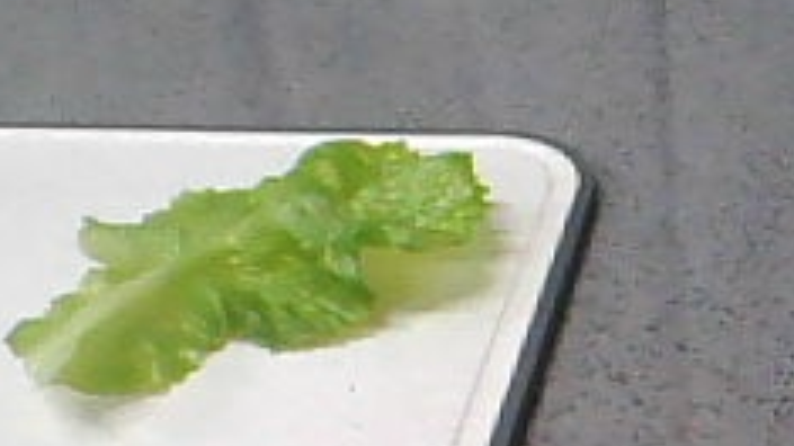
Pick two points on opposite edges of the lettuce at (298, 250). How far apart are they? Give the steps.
Actual size ≈ 15.0 cm
Opposite edges: (8, 345), (483, 191)
Apparent size = √((483 − 8)² + (345 − 191)²) = 499 px
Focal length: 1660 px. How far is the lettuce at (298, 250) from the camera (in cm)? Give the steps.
Distance = focal length × actual size / apparent size = 1660 × 15.0 / 499 = 49.9 cm
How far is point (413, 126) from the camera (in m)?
0.633
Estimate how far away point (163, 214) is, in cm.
55.3
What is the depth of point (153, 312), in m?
0.495
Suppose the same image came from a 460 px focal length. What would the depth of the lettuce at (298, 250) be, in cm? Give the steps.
Distance = focal length × actual size / apparent size = 460 × 15.0 / 499 = 13.8 cm
